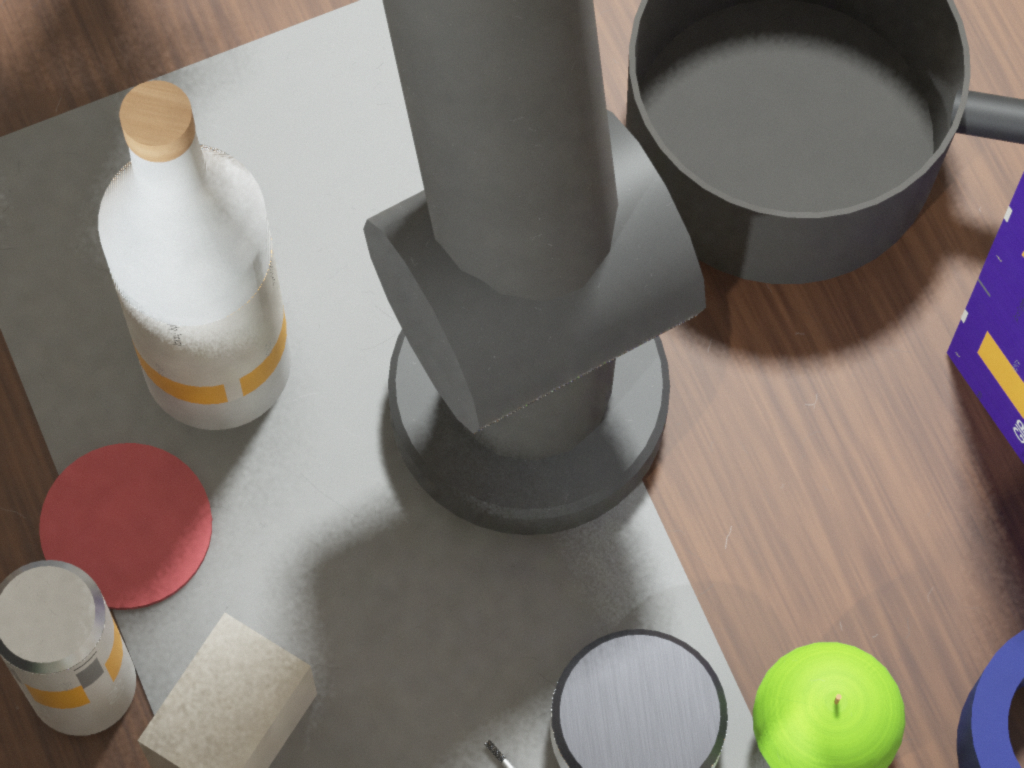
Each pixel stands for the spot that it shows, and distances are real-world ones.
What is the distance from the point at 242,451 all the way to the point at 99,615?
185mm

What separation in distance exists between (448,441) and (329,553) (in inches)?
3.30

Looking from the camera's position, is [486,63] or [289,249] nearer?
[486,63]

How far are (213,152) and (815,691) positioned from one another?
1.238ft

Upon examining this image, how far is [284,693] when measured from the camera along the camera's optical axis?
140.6 cm

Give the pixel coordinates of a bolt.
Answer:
(498, 754)

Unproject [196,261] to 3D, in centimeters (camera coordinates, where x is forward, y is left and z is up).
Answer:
(131.9, 14.0, 5.4)

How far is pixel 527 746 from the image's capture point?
57.36 inches

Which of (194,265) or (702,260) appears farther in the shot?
(702,260)

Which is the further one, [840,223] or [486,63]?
[840,223]

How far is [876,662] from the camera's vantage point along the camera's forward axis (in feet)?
4.66

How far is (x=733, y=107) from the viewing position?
157.0 cm

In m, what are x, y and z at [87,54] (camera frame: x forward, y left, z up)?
(1.581, 0.225, 0.175)

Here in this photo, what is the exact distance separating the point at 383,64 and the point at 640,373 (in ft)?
0.76

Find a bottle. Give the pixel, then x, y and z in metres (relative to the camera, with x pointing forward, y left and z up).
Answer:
[194,267], at (1.322, 0.141, 0.052)

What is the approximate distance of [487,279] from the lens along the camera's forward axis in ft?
4.19

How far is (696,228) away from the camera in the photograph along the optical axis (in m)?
1.51

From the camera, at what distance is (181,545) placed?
1.49 m

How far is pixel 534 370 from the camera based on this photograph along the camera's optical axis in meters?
1.30
